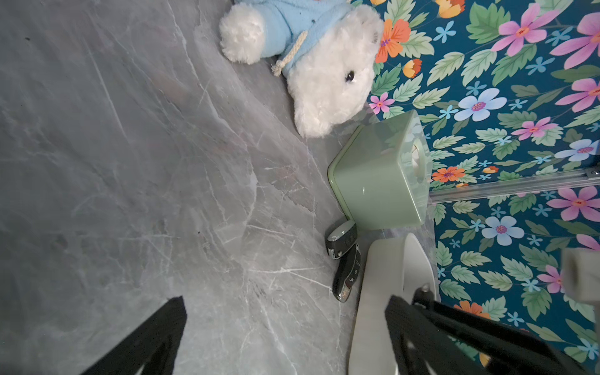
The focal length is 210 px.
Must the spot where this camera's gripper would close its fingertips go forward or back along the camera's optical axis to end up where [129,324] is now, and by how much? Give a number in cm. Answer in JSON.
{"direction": "forward", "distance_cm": 3.6}

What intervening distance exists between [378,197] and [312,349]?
0.191m

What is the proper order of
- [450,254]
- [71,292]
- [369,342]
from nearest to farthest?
[71,292] → [369,342] → [450,254]

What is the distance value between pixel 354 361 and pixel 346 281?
90 mm

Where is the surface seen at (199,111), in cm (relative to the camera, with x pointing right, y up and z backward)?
(-8.1, 6.5, -18.8)

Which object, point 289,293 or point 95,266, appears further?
point 289,293

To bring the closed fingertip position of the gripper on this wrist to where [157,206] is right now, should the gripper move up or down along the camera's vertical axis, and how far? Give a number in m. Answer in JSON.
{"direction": "up", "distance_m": 0.039}

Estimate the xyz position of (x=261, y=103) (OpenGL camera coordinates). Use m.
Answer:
(-0.033, 0.092, -0.242)

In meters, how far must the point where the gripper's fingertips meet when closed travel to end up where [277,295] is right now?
0.130

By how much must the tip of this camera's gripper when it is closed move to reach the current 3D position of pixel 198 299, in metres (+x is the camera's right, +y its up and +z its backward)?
(-0.071, -0.029, -0.066)

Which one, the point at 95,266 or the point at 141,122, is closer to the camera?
the point at 95,266

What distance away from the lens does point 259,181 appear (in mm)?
221

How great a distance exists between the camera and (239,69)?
0.744ft

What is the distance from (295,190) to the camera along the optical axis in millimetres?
259

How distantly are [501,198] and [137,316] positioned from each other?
958 mm

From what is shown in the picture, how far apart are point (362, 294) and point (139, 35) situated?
0.379 m

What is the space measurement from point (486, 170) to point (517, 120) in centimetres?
19.8

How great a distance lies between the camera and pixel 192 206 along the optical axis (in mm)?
170

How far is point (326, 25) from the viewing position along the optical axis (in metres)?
0.217

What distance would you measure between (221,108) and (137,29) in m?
0.079

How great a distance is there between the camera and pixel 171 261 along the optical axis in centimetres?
15.3

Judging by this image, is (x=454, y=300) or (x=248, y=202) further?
(x=454, y=300)

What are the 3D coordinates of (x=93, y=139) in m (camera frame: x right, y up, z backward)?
(-0.126, 0.030, -0.134)

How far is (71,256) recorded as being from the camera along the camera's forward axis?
0.118 metres

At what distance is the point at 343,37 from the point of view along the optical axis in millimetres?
215

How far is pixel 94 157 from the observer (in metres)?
0.133

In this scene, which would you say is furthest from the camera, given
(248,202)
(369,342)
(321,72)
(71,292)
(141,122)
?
(369,342)
